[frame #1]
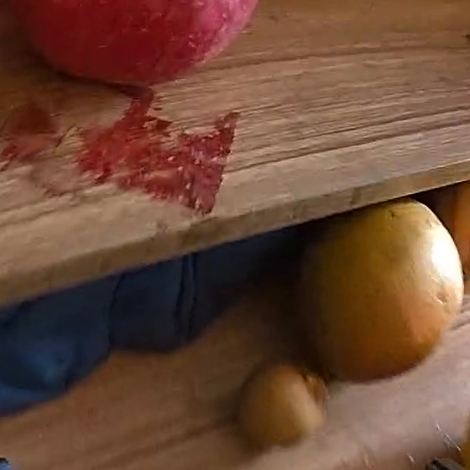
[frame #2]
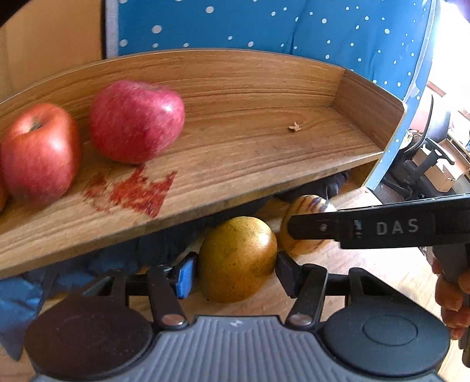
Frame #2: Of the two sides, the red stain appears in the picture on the left.
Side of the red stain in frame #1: left.
